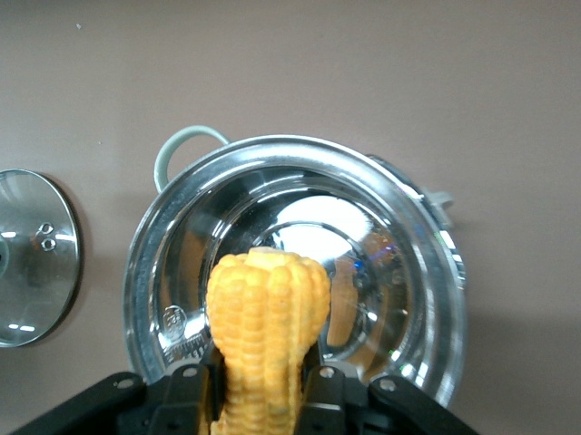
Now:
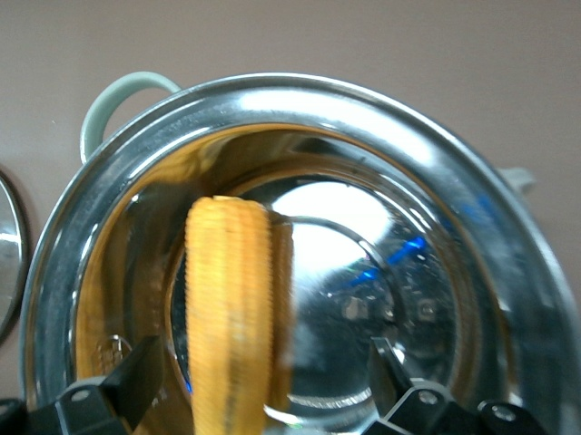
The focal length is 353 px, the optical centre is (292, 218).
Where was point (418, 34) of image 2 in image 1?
[389, 83]
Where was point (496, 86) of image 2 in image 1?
[444, 124]
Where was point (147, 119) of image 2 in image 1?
[205, 161]
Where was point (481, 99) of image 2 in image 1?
[433, 133]
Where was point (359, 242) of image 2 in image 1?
[346, 239]
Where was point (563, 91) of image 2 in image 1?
[489, 130]
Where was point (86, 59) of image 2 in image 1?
[126, 92]
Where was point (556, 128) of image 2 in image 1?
[485, 156]
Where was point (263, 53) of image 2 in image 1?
[271, 93]
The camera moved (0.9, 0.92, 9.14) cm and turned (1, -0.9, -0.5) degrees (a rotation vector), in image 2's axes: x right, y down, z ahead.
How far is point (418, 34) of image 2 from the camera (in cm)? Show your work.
In image 1: (389, 83)
Lens distortion: small
With the camera's turn undone = (389, 83) rotated by (-1, 0.9, 0.5) degrees = (395, 90)
Shift in y = 90 - 34 = 56 px
Pixels from centre = 90 - 218 = -128 px
Depth = (focal length * move down - pixels from centre * move ahead) / shift = (353 * 0.92 - (-128) * 9.14) / 56 = (324.76 - (-1169.92)) / 56 = 1494.68 / 56 = 26.7 cm
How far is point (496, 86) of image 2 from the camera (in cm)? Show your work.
In image 1: (444, 124)
Lens distortion: small
With the camera's turn undone = (444, 124) rotated by (-1, 0.9, 0.5) degrees = (451, 131)
Shift in x = 451 - 496 = -45 px
Pixels from centre = 451 - 292 = 159 px
Depth = (focal length * move right - pixels from centre * move ahead) / shift = (353 * 0.9 - 159 * 9.14) / (-45) = (317.7 - 1453.26) / (-45) = -1135.56 / (-45) = 25.2 cm
